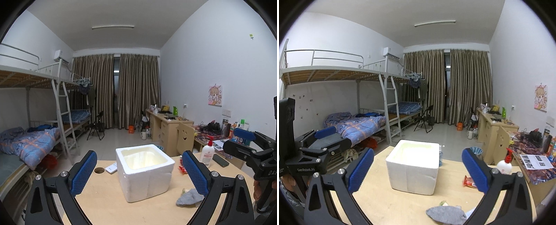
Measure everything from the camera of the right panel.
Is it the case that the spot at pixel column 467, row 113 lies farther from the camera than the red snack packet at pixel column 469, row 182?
Yes
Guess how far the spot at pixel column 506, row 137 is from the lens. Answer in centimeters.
69.5 centimeters
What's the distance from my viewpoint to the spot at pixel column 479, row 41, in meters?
2.391 meters
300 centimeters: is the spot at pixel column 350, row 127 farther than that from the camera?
No
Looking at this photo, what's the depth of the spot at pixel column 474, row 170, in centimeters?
7.6 centimeters
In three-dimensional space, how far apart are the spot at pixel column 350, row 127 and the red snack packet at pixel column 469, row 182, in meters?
1.471 meters
